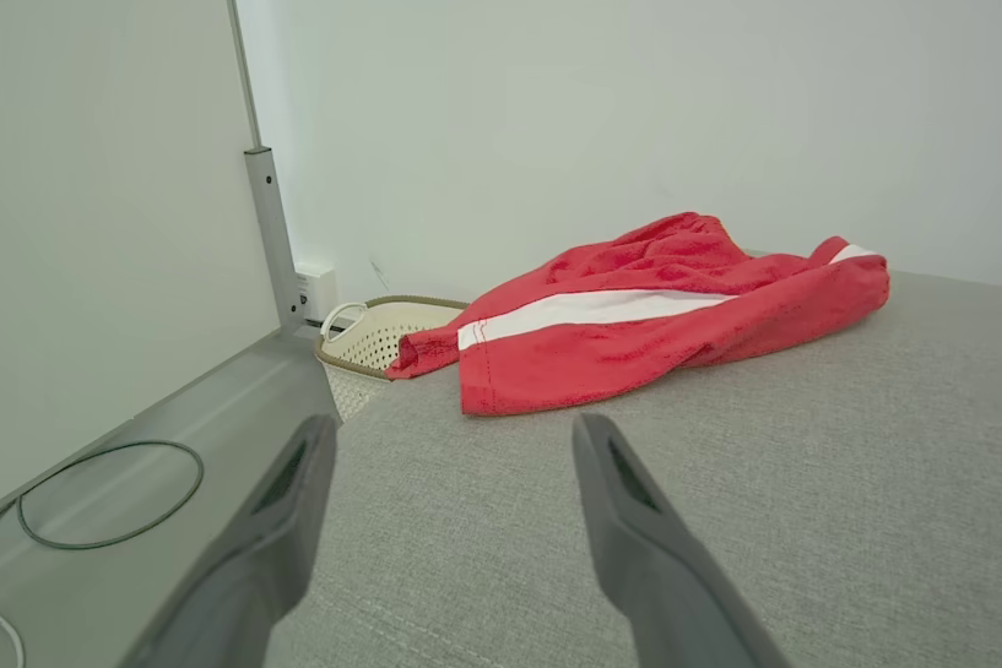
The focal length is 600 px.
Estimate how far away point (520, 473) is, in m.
0.295
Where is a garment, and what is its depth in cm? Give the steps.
Location: (651, 302)
Edge pixels: (390, 376), (858, 246)
Span in pixels = √((858 − 390)² + (376 − 246)²) = 486 px
True span ≈ 32.5 cm
Distance from the camera = focal length × true span / span in pixels = 600 × 32.5 / 486 = 40.1 cm
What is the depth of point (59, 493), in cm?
82.4
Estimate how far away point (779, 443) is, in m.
0.284
